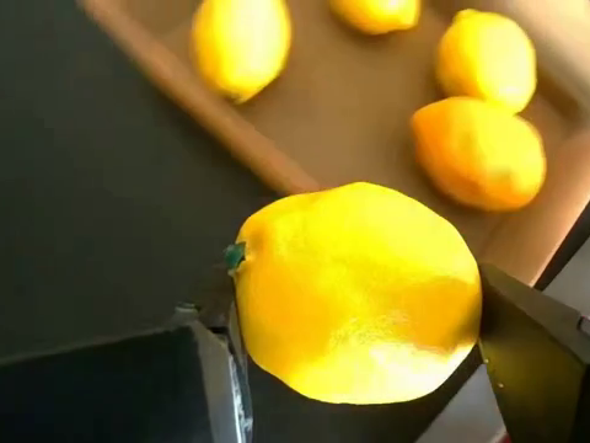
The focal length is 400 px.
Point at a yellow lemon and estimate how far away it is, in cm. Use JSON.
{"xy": [355, 293], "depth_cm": 8.4}
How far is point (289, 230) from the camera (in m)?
0.09
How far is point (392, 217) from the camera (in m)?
0.09
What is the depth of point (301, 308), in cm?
8.4
